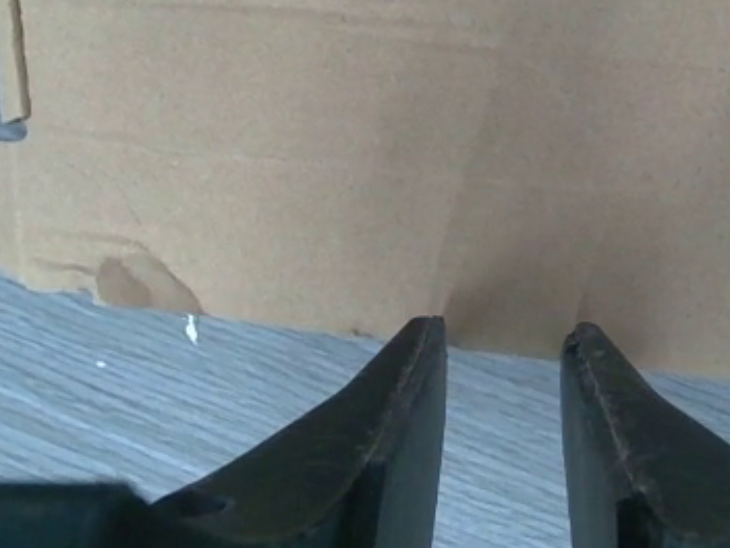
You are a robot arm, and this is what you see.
the spot at (77, 140) camera depth (centimetres) = 17.1
the spot at (658, 50) camera depth (centimetres) = 13.5
the spot at (135, 393) camera depth (centimetres) = 22.4
the spot at (571, 42) camera depth (centimetres) = 13.9
the spot at (243, 509) camera depth (centimetres) = 7.6
